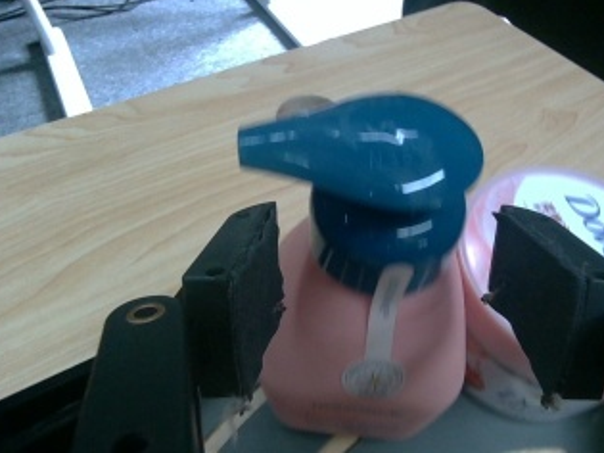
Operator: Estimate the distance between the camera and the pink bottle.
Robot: 11 centimetres.
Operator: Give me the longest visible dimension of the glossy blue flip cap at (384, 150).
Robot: 5 centimetres.
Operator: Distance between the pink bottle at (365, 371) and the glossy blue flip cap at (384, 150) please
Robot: 6 centimetres.
